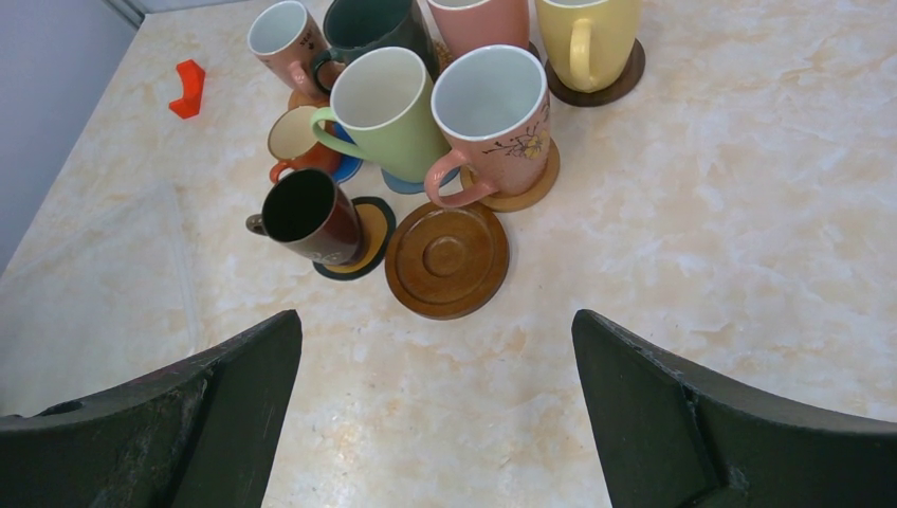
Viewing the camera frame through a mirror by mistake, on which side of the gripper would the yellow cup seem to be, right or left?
left
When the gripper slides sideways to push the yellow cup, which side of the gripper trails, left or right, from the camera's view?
left
